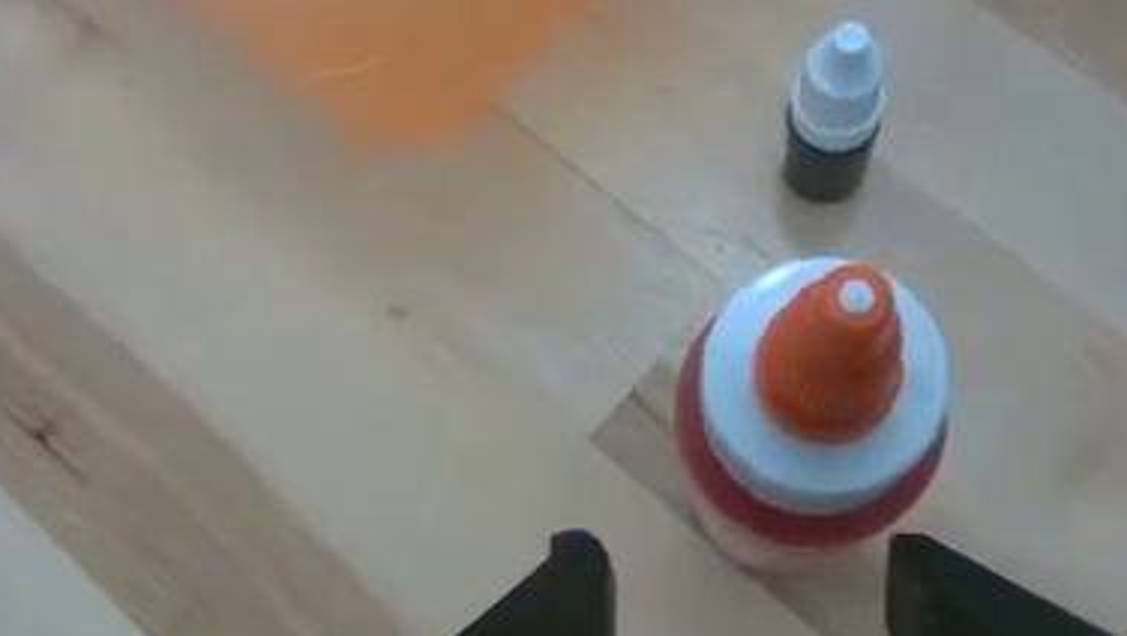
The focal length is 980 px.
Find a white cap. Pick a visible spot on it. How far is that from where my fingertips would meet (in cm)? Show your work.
Where the fingertips would meet: at (755, 569), depth ≈ 10.9 cm
White cap: at (840, 82), depth ≈ 17.2 cm
Ahead = object depth - fingertip depth = 17.2 - 10.9 = 6.3 cm
Right of the fingertips ≈ 2.1 cm
Down from the fingertips ≈ -7.5 cm
Distance = √(ahead² + right² + down²) = √(6.3² + 2.1² + (-7.5)²) = 10.0 cm
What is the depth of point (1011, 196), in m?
0.209
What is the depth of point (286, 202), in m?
0.219
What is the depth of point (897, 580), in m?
0.102
